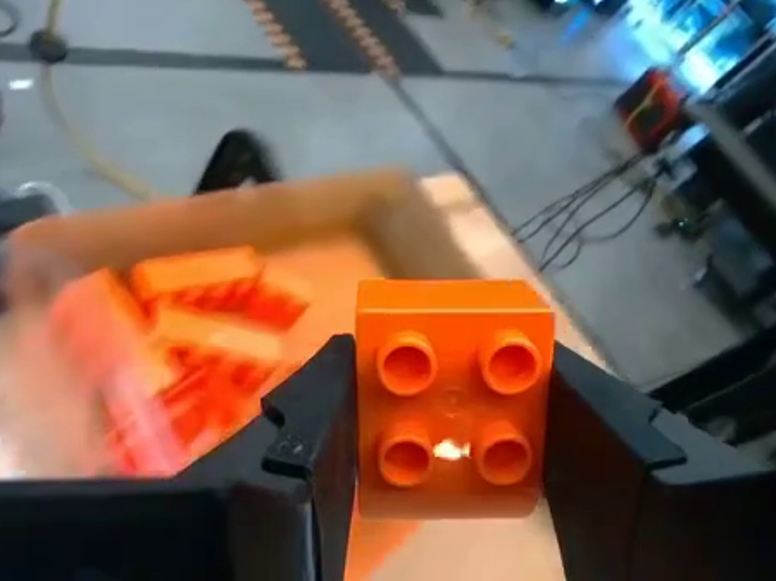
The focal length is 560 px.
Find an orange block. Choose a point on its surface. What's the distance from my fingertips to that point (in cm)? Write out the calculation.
Where the fingertips would meet: at (441, 374), depth ≈ 11.0 cm
Orange block: at (456, 337), depth ≈ 8.8 cm
Forward = object depth − fingertip depth = 8.8 − 11.0 = -2.2 cm
Right of the fingertips ≈ 0.0 cm
Down from the fingertips ≈ -1.0 cm
Total distance = √(forward² + right² + down²) = √((-2.2)² + 0.0² + (-1.0)²) = 2.4 cm
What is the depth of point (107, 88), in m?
1.495
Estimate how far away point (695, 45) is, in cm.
432.0
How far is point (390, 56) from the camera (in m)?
2.478
